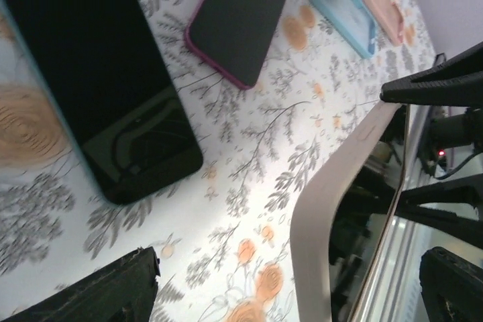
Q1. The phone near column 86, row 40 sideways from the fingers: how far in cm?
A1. Left: 11.6 cm

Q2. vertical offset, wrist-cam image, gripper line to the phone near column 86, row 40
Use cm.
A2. Up: 6.4 cm

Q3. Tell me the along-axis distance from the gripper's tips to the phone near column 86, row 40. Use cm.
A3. 10.5 cm

